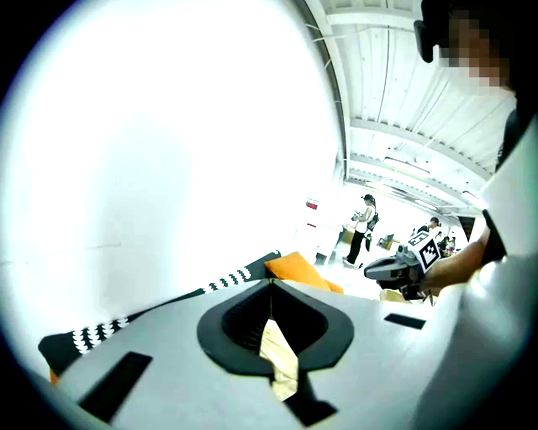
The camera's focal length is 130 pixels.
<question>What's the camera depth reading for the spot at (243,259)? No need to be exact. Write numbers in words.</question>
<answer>thirty-one inches</answer>
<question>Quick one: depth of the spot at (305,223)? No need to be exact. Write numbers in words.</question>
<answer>fifty-eight inches</answer>
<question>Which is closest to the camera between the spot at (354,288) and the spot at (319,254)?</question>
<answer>the spot at (354,288)</answer>
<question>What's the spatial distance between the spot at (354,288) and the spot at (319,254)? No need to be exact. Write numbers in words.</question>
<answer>forty-one inches</answer>
